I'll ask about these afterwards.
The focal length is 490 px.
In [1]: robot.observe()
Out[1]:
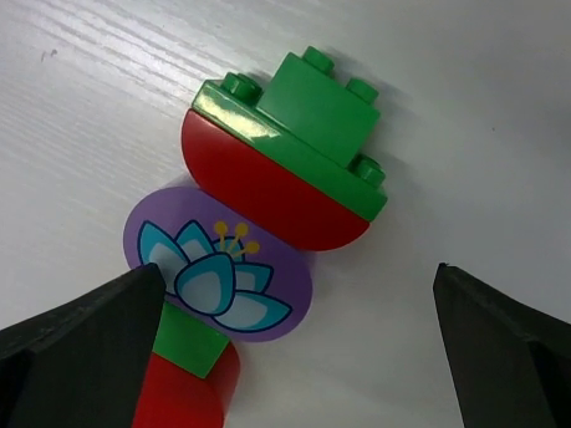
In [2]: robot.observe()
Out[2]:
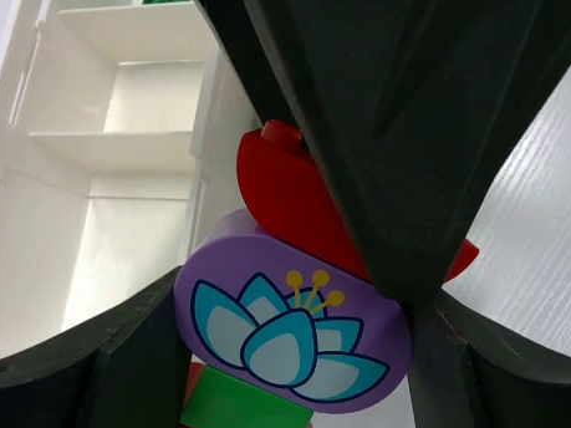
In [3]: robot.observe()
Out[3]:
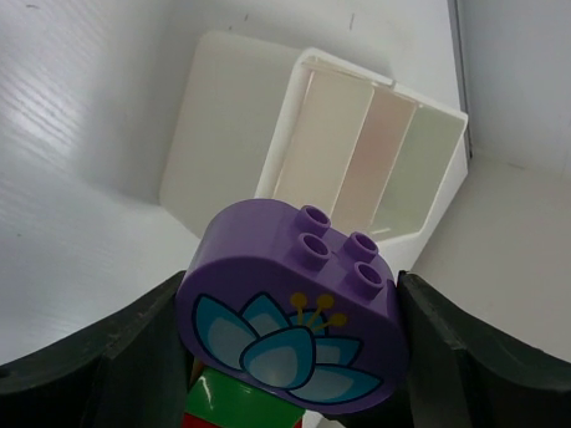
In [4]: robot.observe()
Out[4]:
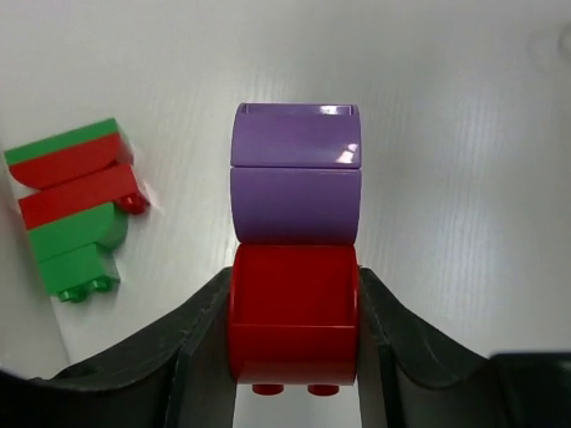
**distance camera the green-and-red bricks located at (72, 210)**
27.9 centimetres

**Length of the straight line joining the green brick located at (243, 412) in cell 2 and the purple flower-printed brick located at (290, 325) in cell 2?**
3.0 centimetres

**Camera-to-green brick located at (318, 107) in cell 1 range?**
14.0 centimetres

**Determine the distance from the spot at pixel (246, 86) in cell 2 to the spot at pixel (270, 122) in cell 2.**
3.1 centimetres

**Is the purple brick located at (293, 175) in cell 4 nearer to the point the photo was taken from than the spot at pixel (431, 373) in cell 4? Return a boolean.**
false

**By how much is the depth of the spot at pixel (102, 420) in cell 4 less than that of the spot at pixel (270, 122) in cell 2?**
6.3 centimetres

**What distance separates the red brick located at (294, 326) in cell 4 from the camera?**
11.9 centimetres

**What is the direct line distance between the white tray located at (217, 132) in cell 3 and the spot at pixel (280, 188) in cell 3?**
14.5 centimetres

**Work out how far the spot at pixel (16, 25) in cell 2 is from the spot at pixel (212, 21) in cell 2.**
22.9 centimetres

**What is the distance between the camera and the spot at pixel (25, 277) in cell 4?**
26.9 centimetres

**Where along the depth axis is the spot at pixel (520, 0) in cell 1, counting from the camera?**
15.2 centimetres

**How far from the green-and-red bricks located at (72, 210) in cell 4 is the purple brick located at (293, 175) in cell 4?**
19.9 centimetres

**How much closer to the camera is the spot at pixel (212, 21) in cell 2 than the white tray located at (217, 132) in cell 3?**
16.7 centimetres

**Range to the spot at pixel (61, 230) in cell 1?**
19.0 centimetres

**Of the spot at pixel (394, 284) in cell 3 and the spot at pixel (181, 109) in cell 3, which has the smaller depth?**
the spot at pixel (394, 284) in cell 3

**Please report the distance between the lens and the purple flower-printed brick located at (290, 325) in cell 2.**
12.1 centimetres

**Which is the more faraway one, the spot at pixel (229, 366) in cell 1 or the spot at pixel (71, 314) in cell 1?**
the spot at pixel (229, 366) in cell 1

